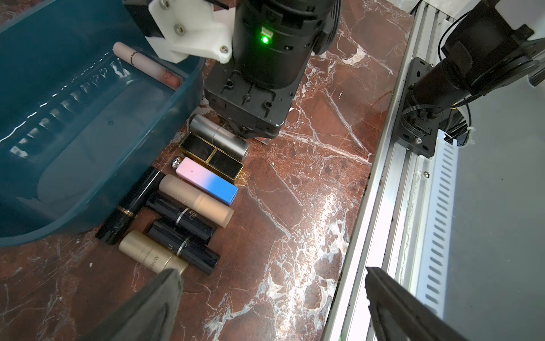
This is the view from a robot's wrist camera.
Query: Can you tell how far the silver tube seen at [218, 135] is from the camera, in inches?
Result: About 9.2 inches from the camera.
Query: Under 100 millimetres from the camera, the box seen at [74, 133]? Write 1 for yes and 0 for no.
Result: 0
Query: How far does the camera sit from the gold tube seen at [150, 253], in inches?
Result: It's roughly 7.2 inches from the lens.
